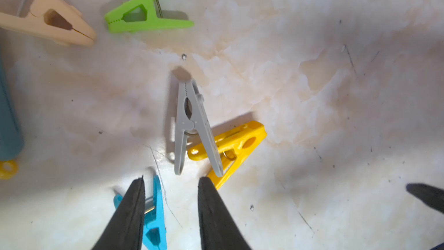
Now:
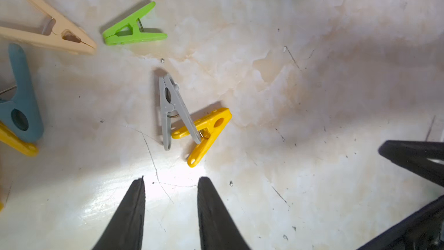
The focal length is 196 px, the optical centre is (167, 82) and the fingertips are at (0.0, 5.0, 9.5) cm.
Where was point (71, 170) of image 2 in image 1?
[61, 188]
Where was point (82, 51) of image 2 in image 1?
[73, 42]
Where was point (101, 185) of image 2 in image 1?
[97, 206]
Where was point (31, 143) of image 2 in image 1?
[7, 161]
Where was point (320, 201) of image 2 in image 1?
[349, 228]
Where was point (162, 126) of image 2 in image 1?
[176, 142]
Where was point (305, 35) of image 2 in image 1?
[372, 31]
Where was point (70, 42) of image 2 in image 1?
[56, 28]
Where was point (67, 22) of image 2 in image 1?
out of view
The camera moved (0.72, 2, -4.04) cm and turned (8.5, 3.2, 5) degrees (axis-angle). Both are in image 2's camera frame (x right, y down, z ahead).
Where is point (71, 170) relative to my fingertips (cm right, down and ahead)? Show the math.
In image 1: (61, 188)
Lens distortion: small
Without the rotation = (61, 188) rotated by (-8.5, -3.2, -5) degrees = (47, 245)
Shift in y = 245 - 170 = 75 px
Pixels from centre = 245 - 82 = 163 px
Depth = (focal length * move down - pixels from centre * move ahead) / shift = (196 * 2 - 163 * (-4.04)) / 75 = (392 - (-658.52)) / 75 = 1050.52 / 75 = 14.0 cm
Right of the camera ≈ -6.9 cm
Down from the camera ≈ 5.9 cm
Offset = (right, down, depth) - fingertips = (-6.9, 5.9, 14.0) - (0.0, 5.0, 9.5) = (-6.9, 0.9, 4.5) cm
Between the fingers? no
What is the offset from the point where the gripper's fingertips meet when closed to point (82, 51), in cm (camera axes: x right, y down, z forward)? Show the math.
In image 1: (73, 42)
Lens distortion: small
Without the rotation = (73, 42) rotated by (-8.5, -3.2, -5) degrees = (59, 80)
Shift in y = 80 - 51 = 29 px
Pixels from centre = 80 - 82 = -2 px
Depth = (focal length * move down - pixels from centre * move ahead) / shift = (196 * 2 - (-2) * (-4.04)) / 29 = (392 - 8.08) / 29 = 383.92 / 29 = 13.2 cm
Right of the camera ≈ -5.7 cm
Down from the camera ≈ -1.9 cm
Offset = (right, down, depth) - fingertips = (-5.7, -1.9, 13.2) - (0.0, 5.0, 9.5) = (-5.7, -6.9, 3.7) cm
Between the fingers? no
